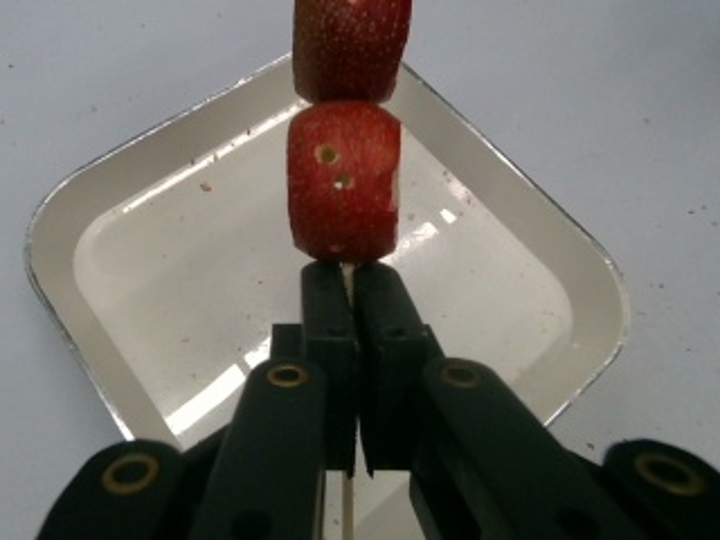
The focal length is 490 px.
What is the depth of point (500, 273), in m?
0.171
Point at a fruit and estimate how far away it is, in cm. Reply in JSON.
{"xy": [343, 131], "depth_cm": 8.6}
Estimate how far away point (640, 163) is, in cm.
19.8
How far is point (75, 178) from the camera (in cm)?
15.8
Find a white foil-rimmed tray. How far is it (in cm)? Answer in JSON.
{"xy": [163, 259], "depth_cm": 16.5}
